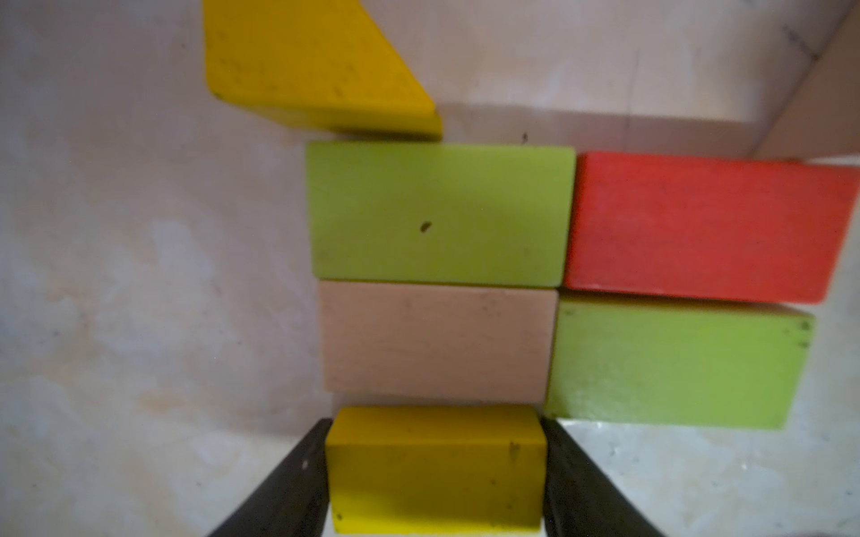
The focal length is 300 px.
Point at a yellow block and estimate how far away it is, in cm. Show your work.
Pixel: (428, 468)
Opposite edges: (328, 470), (545, 468)
Span in pixels = √((545 − 328)² + (470 − 468)²) = 217 px
Actual span ≈ 5.7 cm
Depth = focal length × actual span ÷ span in pixels = 300 × 5.7 ÷ 217 = 7.9 cm
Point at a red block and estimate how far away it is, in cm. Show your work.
Pixel: (685, 226)
Opposite edges: (707, 298), (716, 160)
Span in pixels = √((716 − 707)² + (298 − 160)²) = 138 px
Actual span ≈ 2.9 cm
Depth = focal length × actual span ÷ span in pixels = 300 × 2.9 ÷ 138 = 6.3 cm
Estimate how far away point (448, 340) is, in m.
0.076
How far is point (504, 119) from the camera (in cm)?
7.8
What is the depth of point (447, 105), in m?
0.078
